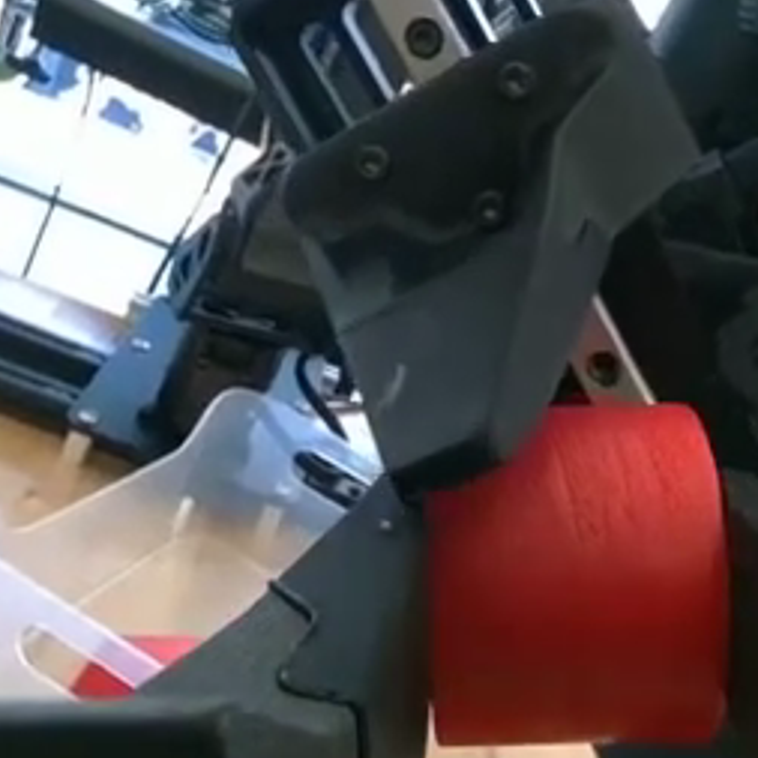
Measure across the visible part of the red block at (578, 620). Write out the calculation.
Physical size ~ 3.3 cm
Edge pixels: (575, 409), (580, 742)
Size in pixels = sqrt((580 - 575)**2 + (742 - 409)**2) = 333 px
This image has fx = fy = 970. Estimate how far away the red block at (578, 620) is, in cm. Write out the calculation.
Distance = focal length * physical size / size in pixels = 970 * 3.3 / 333 = 9.6 cm
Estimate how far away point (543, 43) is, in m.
0.13
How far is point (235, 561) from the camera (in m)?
0.47
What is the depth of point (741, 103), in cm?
23.8
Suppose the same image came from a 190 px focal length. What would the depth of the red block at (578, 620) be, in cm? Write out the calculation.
Distance = focal length * physical size / size in pixels = 190 * 3.3 / 333 = 1.9 cm
